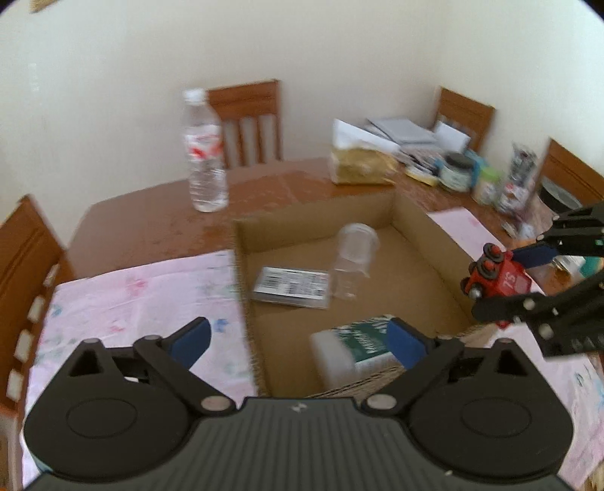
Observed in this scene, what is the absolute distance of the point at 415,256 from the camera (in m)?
0.373

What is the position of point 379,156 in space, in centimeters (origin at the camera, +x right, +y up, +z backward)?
(16.6, 20.0, -53.5)

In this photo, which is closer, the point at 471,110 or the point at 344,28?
the point at 344,28

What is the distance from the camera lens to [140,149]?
104.9 cm

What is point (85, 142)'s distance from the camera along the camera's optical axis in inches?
35.99

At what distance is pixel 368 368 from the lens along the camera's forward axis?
21.5 cm

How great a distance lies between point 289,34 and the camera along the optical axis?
0.933 metres

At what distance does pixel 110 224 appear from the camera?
482mm

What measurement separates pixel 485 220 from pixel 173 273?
1.854 feet

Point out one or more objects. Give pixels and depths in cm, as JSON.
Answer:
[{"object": "swab box", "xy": [355, 348], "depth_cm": 22.7}]

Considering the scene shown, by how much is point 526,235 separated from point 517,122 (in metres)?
0.918

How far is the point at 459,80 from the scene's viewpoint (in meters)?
1.087

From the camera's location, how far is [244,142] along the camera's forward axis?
3.794 ft

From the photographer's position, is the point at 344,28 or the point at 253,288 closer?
the point at 253,288

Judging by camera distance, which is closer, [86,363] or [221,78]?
[86,363]

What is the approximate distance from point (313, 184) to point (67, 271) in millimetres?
514

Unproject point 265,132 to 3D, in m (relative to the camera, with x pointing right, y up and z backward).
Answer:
(-0.147, 0.537, -1.160)

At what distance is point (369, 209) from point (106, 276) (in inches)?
16.35
